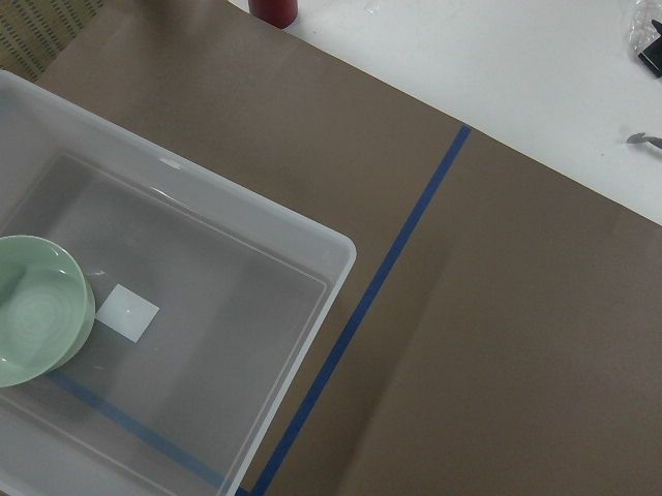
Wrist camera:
need width of the small white label
Report lengths in centimetres.
Answer:
4.4 centimeters.
What's the camera depth reading for the small white label (centimetres)?
Answer:
41.9 centimeters.
How far off is the green bowl seen at x=47, y=299 from the small white label seen at x=125, y=312 (centimetres)?
Answer:
6.9 centimeters.
